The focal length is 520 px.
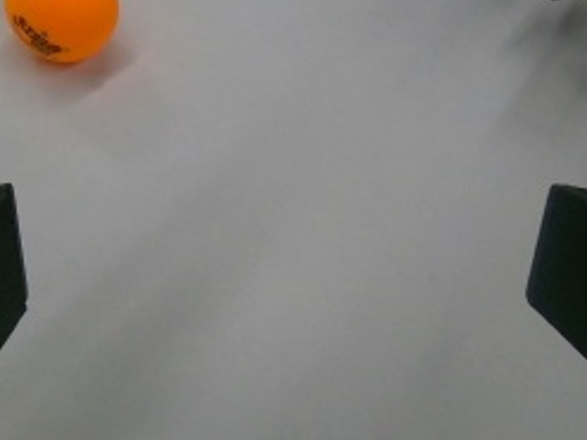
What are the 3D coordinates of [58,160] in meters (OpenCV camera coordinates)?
(-0.083, -0.021, 0.171)

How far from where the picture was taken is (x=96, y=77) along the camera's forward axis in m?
0.19

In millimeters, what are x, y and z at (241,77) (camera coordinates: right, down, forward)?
(-22, -59, 212)

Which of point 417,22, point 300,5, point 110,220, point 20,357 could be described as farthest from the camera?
point 417,22

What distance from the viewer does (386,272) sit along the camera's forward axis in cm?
19.7

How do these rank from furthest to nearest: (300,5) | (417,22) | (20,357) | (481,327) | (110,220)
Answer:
(417,22)
(300,5)
(481,327)
(110,220)
(20,357)

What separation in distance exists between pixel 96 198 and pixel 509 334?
157 millimetres

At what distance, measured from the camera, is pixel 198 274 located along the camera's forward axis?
17.2cm

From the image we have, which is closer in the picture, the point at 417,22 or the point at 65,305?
the point at 65,305

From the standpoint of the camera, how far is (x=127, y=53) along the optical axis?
0.20m

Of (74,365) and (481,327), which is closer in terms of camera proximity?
(74,365)

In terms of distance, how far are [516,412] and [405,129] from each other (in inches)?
4.51

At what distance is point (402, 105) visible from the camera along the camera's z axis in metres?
0.23

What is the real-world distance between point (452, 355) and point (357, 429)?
0.04 meters

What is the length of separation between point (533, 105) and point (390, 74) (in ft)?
0.24

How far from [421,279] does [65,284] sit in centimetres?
12.7

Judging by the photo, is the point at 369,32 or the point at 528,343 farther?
the point at 369,32

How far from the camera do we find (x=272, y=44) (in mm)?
225

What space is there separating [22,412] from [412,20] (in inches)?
9.35

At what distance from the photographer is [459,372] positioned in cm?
19.0

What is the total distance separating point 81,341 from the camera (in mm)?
152

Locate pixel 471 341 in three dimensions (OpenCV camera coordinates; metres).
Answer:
(0.063, 0.043, 0.197)

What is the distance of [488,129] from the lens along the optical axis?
0.24m
